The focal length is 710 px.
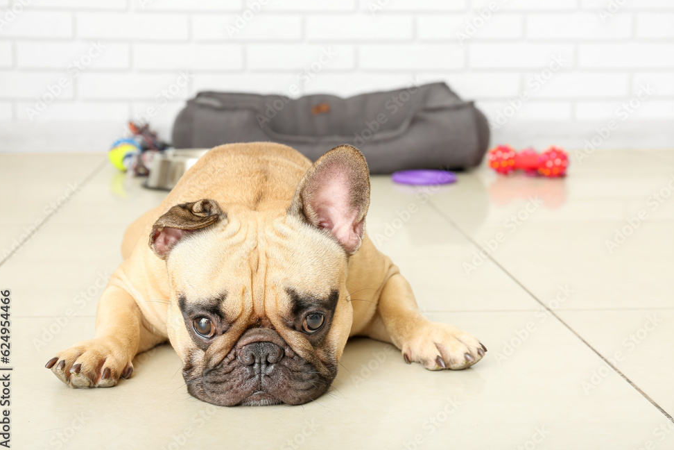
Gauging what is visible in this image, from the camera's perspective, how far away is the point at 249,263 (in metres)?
1.78

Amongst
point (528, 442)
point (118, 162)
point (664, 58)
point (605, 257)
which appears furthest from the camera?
point (664, 58)

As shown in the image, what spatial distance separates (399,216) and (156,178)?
1.79 meters

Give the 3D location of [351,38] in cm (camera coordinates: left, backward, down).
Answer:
(-13, -634, -167)

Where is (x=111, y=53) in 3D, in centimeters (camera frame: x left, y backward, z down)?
(198, -622, -151)

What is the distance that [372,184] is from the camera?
5161 mm

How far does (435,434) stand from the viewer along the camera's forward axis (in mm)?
1745

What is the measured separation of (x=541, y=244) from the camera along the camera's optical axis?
141 inches

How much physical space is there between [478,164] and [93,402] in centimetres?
432

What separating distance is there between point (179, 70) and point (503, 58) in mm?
2935

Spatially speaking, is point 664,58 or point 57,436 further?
point 664,58

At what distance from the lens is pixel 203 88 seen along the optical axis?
6.35 metres

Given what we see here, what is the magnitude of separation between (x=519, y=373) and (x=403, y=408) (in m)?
0.43

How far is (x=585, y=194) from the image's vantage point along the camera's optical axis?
4752 millimetres

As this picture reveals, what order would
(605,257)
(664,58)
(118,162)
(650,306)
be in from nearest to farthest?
(650,306), (605,257), (118,162), (664,58)

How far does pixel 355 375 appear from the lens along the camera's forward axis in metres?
2.10

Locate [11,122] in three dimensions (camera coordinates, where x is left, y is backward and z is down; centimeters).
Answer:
(285, -619, -89)

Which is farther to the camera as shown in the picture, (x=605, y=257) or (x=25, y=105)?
(x=25, y=105)

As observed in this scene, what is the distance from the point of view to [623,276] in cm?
302

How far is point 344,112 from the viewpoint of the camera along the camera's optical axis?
595 centimetres

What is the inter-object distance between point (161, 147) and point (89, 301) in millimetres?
3414

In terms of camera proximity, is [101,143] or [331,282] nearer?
[331,282]

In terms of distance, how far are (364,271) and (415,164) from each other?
320cm
